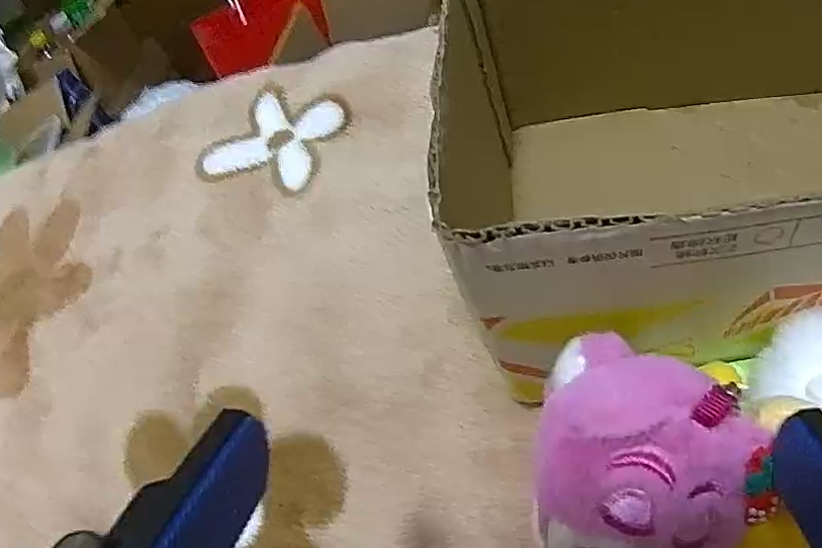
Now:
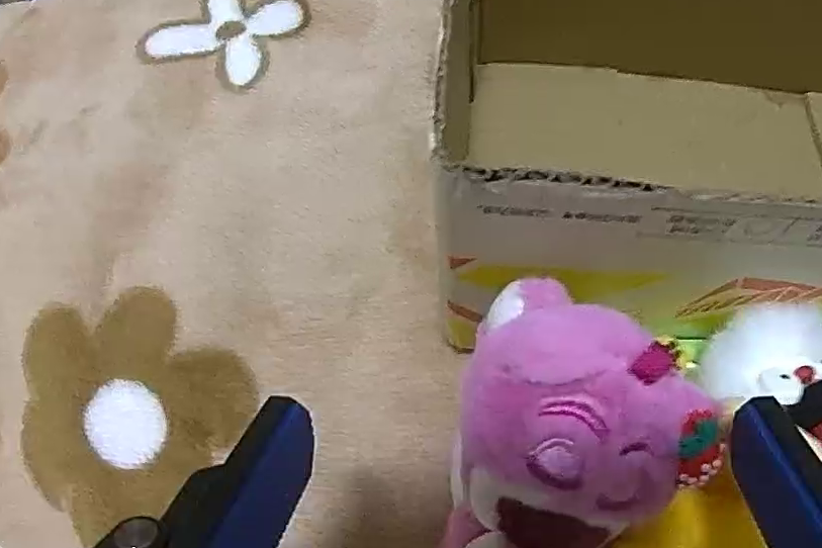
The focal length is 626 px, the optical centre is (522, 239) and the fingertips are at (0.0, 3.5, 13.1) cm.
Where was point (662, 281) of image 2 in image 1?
[697, 307]
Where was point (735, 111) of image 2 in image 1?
[772, 123]
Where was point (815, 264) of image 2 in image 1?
out of view
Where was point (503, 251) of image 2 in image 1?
[532, 305]
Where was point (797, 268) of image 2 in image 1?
out of view
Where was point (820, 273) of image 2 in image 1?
out of view
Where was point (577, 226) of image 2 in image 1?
[592, 269]
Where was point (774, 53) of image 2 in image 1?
[797, 55]
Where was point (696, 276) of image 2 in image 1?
[728, 295]
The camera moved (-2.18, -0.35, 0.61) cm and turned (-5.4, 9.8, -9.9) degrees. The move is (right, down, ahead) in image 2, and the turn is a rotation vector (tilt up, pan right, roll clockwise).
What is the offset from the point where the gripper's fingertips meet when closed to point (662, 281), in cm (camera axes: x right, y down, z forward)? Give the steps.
Same point in image 1: (697, 307)
Lens distortion: small
Corrected for the turn = (697, 307) rotated by (5.4, -9.8, 9.9) degrees = (577, 266)
Shift in x = 577 - 662 = -85 px
Pixels from centre = 577 - 522 = 55 px
Depth = (focal length * move right - pixels from centre * move ahead) / shift = (626 * (-2.18) - 55 * 0.61) / (-85) = (-1364.68 - 33.55) / (-85) = -1398.23 / (-85) = 16.4 cm
Right of the camera = (x - centre x) * depth / focal length = (662 - 522) * 16.4 / 626 = 3.7 cm
Down from the camera = (y - centre y) * depth / focal length = (281 - 239) * 16.4 / 626 = 1.1 cm
From the fingertips = (right, down, depth) - fingertips = (3.7, 1.1, 16.4) - (0.0, 3.5, 13.1) = (3.7, -2.4, 3.3) cm
Between the fingers? no
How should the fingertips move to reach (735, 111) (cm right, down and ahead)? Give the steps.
Same point in image 1: (772, 123)
Lens distortion: too large to triangulate
Estimated depth ≈ 28.1 cm
Right of the camera ≈ 10.1 cm
Down from the camera ≈ -6.1 cm
From the fingertips = (right, down, depth) - fingertips = (10.1, -6.1, 28.1) - (0.0, 3.5, 13.1) = (10.1, -9.6, 15.0) cm
Between the fingers? no
